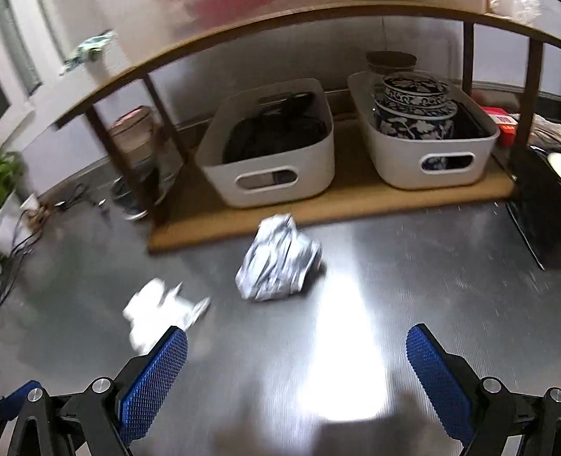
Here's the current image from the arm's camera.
Am I right that the spot at pixel (176, 220) is closer to the camera than the tissue, or not? Return JSON. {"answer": false}
Check which of the spot at pixel (465, 411) and the spot at pixel (195, 376) is farther from the camera. Return JSON. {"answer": "spot at pixel (195, 376)"}
How far does the camera sit from the wooden shelf at (339, 208)? Use centimetres. Return JSON. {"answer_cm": 26.3}
Guess how far the blue-and-white jar is from the lens. Use centimetres. Return JSON. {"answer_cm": 19.8}
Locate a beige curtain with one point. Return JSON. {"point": null}
camera to the foil ball distance pls
Use centimetres. Return JSON. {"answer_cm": 19.7}
